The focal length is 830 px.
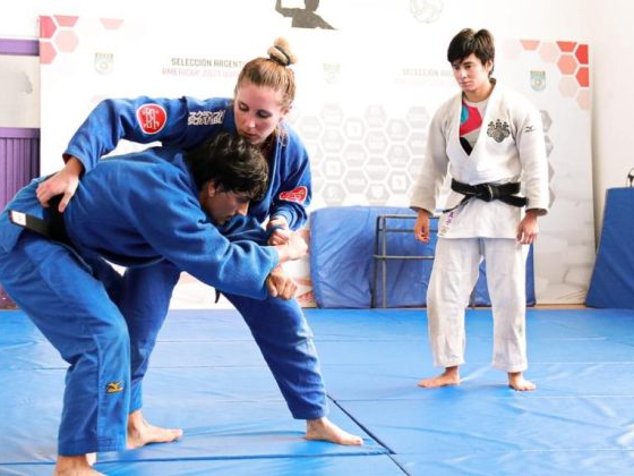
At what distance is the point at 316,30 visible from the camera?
7.53 metres

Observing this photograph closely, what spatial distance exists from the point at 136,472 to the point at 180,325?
3.53 metres

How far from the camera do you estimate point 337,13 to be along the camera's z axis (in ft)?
24.9

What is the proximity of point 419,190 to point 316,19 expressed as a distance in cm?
396

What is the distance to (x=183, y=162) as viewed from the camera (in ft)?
7.65

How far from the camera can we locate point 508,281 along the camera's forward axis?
374 cm

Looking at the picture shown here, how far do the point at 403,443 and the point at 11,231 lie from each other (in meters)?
1.37

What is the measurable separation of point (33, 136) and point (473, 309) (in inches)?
160

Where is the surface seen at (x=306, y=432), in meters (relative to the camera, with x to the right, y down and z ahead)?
(-0.04, 0.65, 2.80)

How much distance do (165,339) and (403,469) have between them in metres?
2.95

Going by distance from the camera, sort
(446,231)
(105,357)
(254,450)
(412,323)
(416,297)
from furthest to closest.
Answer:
(416,297)
(412,323)
(446,231)
(254,450)
(105,357)

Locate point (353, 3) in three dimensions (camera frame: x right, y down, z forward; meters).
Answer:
(0.34, -2.14, 7.62)

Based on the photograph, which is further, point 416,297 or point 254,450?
point 416,297

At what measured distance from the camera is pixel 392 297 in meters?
7.39

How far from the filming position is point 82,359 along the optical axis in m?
2.17

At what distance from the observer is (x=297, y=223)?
2.83 meters

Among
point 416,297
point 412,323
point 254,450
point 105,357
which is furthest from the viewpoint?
point 416,297

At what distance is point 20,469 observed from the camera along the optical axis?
2.39 metres

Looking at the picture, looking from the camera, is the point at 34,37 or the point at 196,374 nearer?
the point at 196,374

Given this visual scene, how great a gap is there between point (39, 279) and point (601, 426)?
6.48 feet

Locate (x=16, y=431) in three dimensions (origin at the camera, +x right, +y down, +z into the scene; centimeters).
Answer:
(-101, 65, 281)

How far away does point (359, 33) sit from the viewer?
7623mm

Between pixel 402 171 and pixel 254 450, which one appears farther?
pixel 402 171
